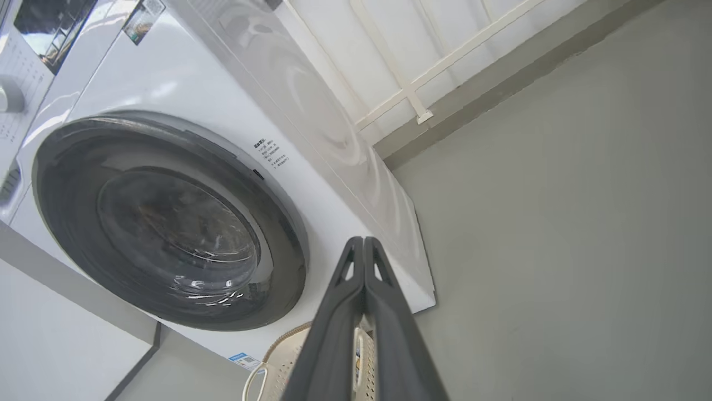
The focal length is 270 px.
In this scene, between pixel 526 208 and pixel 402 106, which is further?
pixel 402 106

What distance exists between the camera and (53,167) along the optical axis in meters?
0.379

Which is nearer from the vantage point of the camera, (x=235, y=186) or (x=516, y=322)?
(x=235, y=186)

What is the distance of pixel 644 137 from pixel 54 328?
2236 millimetres

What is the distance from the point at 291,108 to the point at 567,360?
1.769 feet

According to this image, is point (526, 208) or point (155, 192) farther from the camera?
point (526, 208)

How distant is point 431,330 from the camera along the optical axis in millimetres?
537

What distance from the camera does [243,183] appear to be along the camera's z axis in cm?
36.4

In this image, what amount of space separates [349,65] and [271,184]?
2.804ft

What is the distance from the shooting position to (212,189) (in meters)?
0.393

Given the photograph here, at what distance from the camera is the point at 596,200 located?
502 millimetres

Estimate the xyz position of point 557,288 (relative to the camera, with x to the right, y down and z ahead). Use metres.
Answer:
(0.332, 0.146, 0.442)

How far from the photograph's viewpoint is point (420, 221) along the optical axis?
2.614 feet

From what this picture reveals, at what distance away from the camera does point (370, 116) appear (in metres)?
1.172

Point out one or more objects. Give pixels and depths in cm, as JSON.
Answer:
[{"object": "door", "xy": [178, 223], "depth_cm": 52.8}]

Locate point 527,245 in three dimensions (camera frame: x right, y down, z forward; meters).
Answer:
(0.336, 0.090, 0.531)

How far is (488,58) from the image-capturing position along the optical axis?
1.082m

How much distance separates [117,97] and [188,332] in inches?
21.43
